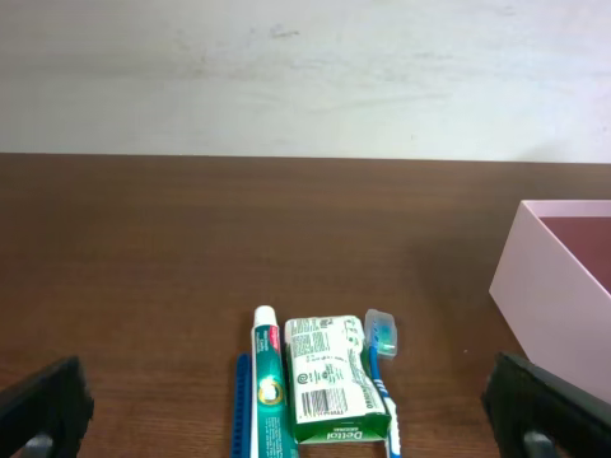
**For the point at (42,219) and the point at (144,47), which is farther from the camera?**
The point at (144,47).

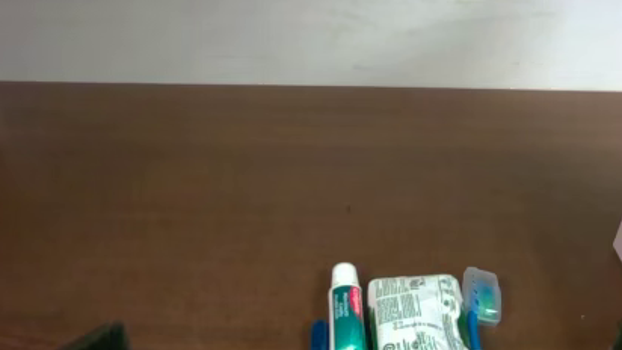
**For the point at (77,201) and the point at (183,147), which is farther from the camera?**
The point at (183,147).

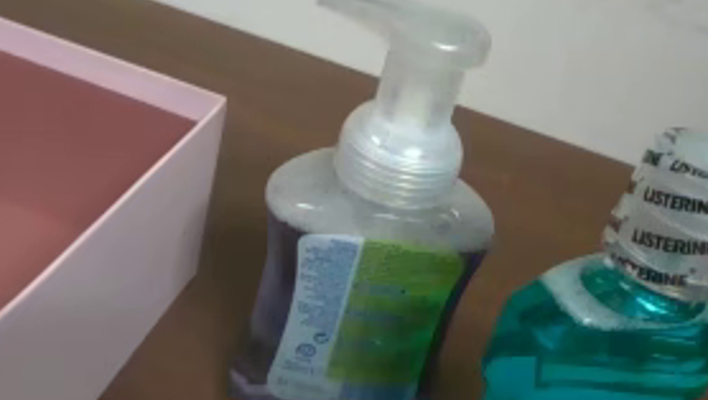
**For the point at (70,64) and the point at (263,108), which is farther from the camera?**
The point at (263,108).

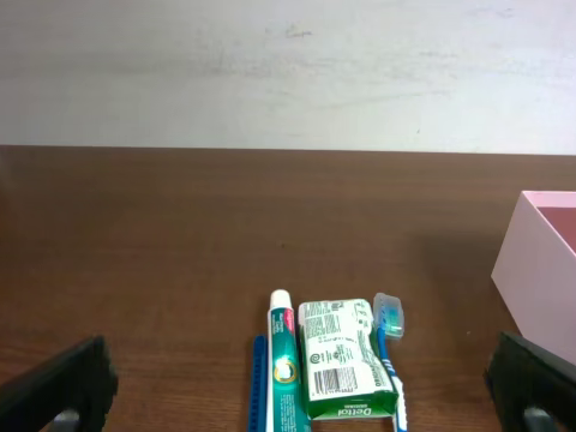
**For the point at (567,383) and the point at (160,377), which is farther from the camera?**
The point at (160,377).

